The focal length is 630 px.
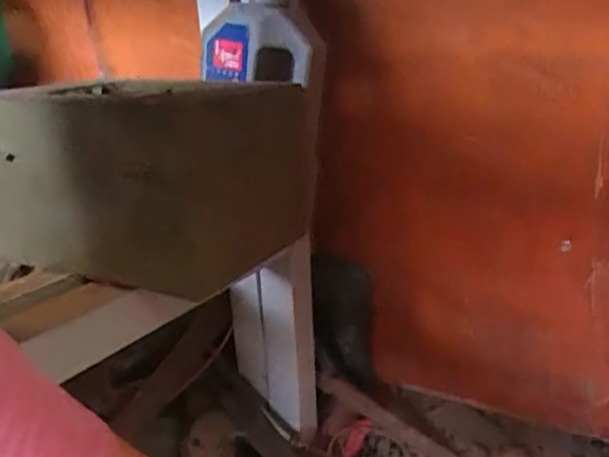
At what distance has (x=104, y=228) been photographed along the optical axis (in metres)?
0.434

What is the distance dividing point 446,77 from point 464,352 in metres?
0.310

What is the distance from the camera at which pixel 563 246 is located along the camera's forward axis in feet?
1.965

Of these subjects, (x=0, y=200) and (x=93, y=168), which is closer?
(x=93, y=168)

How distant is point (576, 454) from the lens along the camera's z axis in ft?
2.182

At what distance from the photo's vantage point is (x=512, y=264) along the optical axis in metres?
0.629

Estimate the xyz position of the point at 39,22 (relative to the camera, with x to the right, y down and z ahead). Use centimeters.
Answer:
(-34.8, -27.1, 83.1)

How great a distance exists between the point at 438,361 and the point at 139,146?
18.60 inches

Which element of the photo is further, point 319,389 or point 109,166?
point 319,389

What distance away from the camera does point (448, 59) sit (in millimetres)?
663

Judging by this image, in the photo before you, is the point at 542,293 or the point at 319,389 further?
the point at 319,389

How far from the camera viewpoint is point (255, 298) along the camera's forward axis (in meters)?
0.652

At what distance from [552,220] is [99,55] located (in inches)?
22.62

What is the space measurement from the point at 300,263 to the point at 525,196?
0.235 metres

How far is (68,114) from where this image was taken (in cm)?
41.7

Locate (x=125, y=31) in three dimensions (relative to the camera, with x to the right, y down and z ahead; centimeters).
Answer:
(-21.4, -23.6, 76.0)

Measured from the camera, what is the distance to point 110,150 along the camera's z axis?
16.10 inches

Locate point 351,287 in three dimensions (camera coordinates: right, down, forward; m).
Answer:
(0.056, 0.070, 0.749)

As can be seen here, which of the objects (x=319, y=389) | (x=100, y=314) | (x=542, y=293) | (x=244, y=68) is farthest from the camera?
(x=319, y=389)

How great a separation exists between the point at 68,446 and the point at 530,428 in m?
0.630

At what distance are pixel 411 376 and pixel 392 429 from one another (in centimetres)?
8.4

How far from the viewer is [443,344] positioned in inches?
28.50

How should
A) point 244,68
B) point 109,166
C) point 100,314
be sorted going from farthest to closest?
1. point 244,68
2. point 100,314
3. point 109,166
